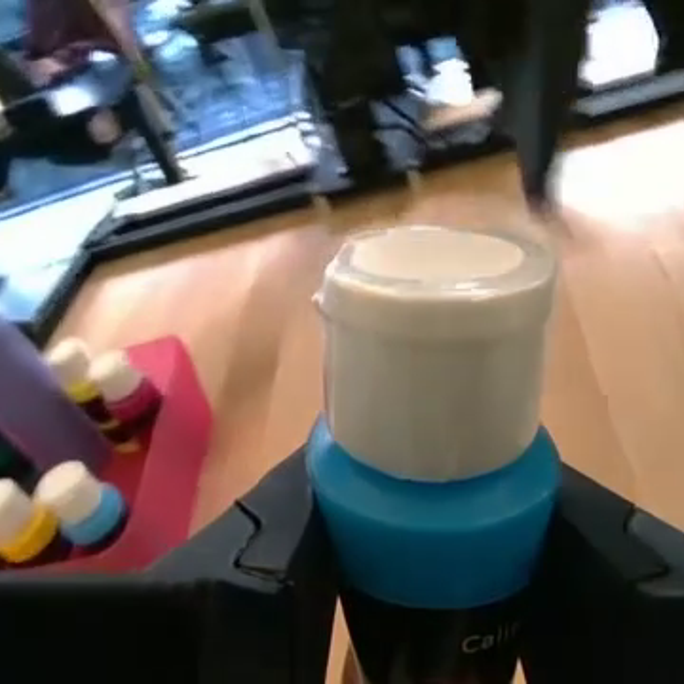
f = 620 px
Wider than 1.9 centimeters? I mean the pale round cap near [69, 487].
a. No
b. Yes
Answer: b
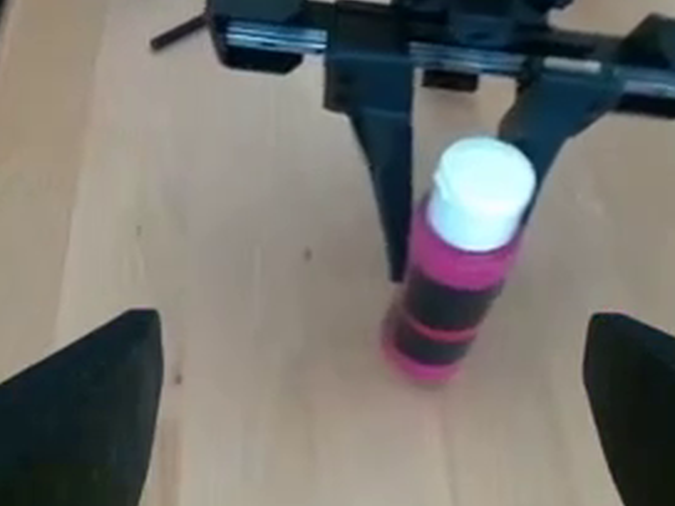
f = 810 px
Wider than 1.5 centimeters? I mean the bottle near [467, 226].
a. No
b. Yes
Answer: b
